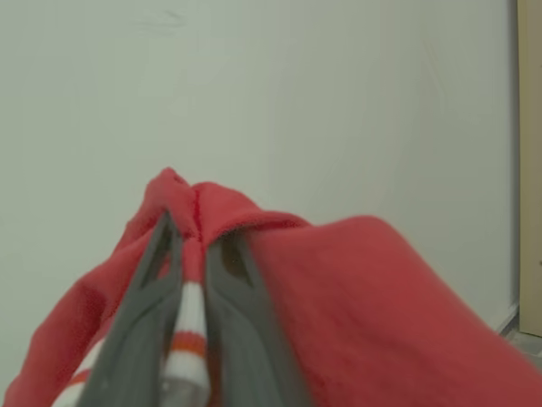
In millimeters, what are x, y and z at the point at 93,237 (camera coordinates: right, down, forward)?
(-180, 35, 424)

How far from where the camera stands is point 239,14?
547mm

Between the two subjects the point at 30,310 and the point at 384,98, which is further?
the point at 384,98

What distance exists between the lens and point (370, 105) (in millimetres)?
731

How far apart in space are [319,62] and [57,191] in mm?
423

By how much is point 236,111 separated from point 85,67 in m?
0.205

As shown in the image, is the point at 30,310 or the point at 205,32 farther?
the point at 205,32

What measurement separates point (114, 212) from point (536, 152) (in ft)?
3.183

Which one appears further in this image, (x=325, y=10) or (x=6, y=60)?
(x=325, y=10)

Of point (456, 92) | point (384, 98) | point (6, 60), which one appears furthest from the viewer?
point (456, 92)

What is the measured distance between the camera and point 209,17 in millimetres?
515

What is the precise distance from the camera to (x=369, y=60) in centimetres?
73.3

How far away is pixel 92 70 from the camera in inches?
16.27

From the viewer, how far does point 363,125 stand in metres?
0.718

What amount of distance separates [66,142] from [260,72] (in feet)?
0.919

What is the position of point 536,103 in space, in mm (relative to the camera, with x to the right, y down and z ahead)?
(558, -212, 1033)

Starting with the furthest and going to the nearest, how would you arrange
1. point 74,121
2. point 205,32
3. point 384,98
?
point 384,98, point 205,32, point 74,121

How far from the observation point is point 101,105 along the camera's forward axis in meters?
0.423

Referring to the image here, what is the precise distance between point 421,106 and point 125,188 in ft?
1.931

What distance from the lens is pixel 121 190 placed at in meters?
0.445

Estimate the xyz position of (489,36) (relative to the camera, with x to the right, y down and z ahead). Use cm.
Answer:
(45.8, -35.3, 101.7)

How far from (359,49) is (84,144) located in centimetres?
47.6

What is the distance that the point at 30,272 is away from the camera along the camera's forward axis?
0.376 metres
